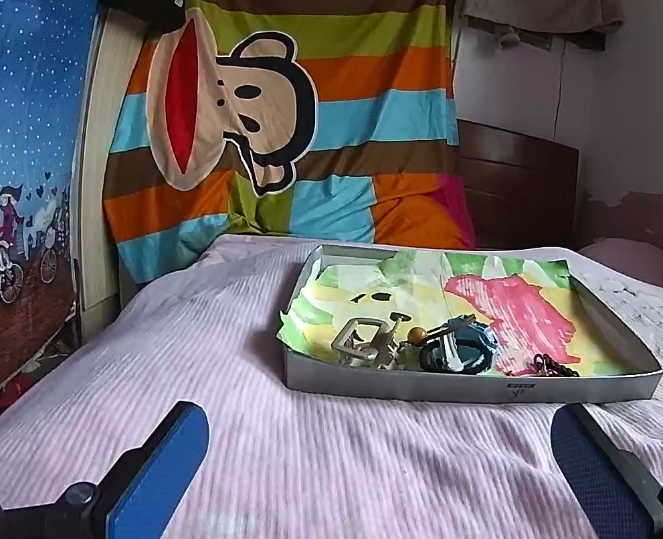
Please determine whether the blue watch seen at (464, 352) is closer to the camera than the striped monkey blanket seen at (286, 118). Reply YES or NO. YES.
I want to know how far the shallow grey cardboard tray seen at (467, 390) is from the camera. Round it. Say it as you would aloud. Twenty-eight centimetres.
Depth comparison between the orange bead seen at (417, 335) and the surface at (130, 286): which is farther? The surface at (130, 286).
